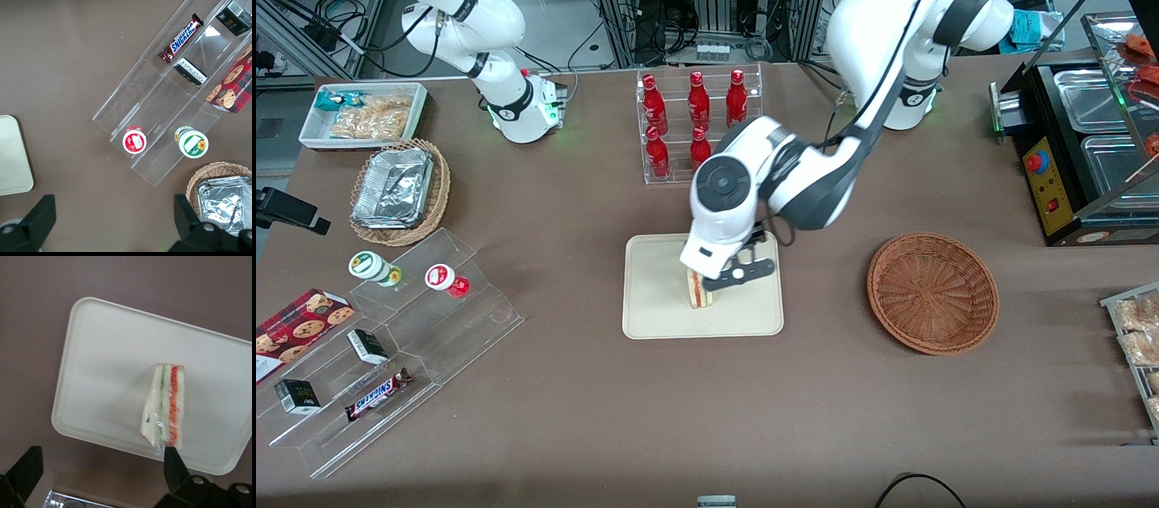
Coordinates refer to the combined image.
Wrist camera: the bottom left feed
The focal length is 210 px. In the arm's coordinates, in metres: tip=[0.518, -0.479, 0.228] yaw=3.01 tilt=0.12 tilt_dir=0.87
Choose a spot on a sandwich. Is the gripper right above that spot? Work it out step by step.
Sandwich: pixel (164, 412)
Going straight down, the gripper lands at: (120, 379)
Error right in the picture ≈ 0.076 m
Error up in the picture ≈ -0.048 m
Picture right, in the arm's axes = (cos(yaw), sin(yaw)) = (cos(3.01), sin(3.01)) = (-0.991, 0.131)
Picture up, in the arm's axes = (-sin(yaw), cos(yaw)) = (-0.131, -0.991)
Move = error right × picture right + error up × picture up = 0.076 × (-0.991, 0.131) + (-0.048) × (-0.131, -0.991) = (-0.069, 0.058) m
Goal = tip + move = (0.518, -0.479) + (-0.069, 0.058) = (0.449, -0.421) m
Length of the move = √((-0.069)² + 0.058²) = 0.090 m
Lined up (within 0.02 m)? 0.090 ≥ 0.02, so no
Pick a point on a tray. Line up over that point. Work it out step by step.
Tray: pixel (103, 369)
Going straight down, the gripper lands at: (120, 379)
Error right in the picture ≈ -0.031 m
Error up in the picture ≈ 0.018 m
Picture right, in the arm's axes = (cos(yaw), sin(yaw)) = (cos(3.01), sin(3.01)) = (-0.991, 0.131)
Picture up, in the arm's axes = (-sin(yaw), cos(yaw)) = (-0.131, -0.991)
Move = error right × picture right + error up × picture up = -0.031 × (-0.991, 0.131) + 0.018 × (-0.131, -0.991) = (0.028, -0.022) m
Goal = tip + move = (0.518, -0.479) + (0.028, -0.022) = (0.546, -0.501) m
Length of the move = √(0.028² + (-0.022)²) = 0.036 m
Lined up already (within 0.02 m)? 0.036 ≥ 0.02, so no
